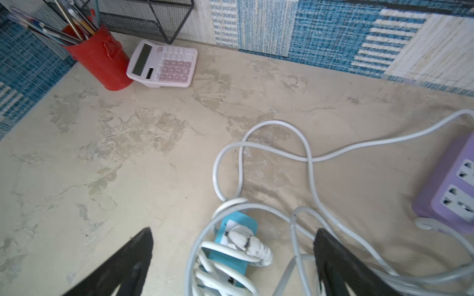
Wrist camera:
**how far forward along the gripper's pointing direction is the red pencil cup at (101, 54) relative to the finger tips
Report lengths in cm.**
33.2 centimetres.

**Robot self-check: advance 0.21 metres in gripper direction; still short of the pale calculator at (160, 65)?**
yes

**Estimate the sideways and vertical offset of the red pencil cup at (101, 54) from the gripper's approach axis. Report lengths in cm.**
It's 28.6 centimetres to the left and 9.3 centimetres up in the gripper's frame.

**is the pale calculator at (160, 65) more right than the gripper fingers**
no

